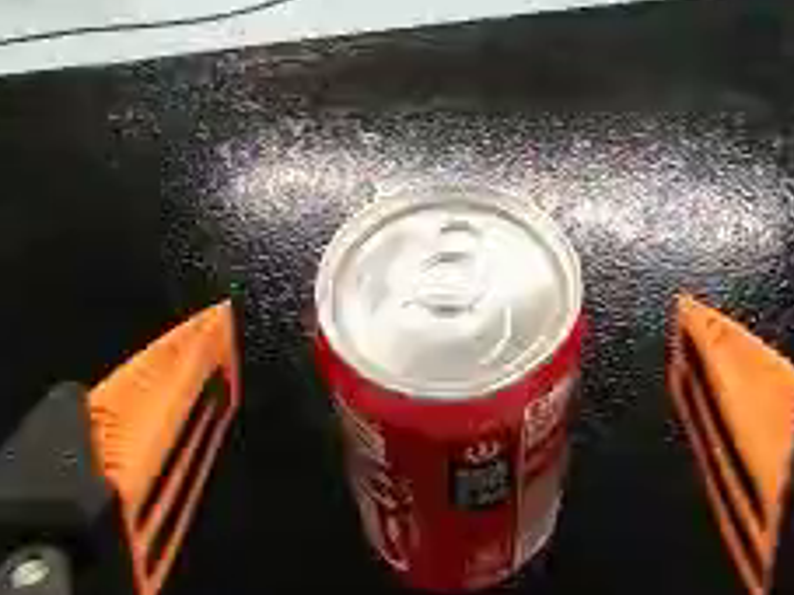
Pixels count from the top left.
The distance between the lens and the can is 6.5 inches.
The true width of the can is 1.9 inches.
